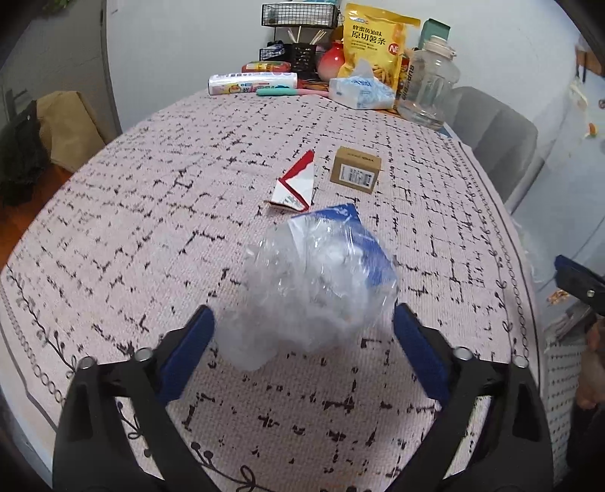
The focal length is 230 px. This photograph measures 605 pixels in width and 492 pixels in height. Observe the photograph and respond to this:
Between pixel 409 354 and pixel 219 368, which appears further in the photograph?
pixel 219 368

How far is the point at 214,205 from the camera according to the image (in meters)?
0.198

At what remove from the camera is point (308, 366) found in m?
0.121

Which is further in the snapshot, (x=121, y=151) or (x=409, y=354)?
(x=121, y=151)

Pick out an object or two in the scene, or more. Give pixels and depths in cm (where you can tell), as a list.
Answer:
- patterned tablecloth [151,211]: 18.6 cm
- small brown cardboard box [355,170]: 21.4 cm
- wire rack [298,14]

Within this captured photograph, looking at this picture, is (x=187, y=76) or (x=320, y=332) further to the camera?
(x=187, y=76)

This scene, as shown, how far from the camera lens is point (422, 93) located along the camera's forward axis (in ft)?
1.258

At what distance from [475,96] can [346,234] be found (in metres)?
0.922

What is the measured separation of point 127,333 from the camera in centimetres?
11.5

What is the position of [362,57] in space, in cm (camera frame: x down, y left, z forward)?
(-49.8, -16.3, 46.5)

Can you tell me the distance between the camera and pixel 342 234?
136mm

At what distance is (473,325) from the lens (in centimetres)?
14.2

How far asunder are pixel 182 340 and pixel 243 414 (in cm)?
6.1

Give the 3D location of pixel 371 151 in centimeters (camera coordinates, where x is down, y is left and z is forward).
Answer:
(-12.4, -9.6, 29.4)

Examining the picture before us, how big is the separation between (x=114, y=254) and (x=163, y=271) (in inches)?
2.37

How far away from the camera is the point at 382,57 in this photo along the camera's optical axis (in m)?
0.456

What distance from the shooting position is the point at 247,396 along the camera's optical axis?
0.106 m

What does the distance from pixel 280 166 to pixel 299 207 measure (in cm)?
7.2
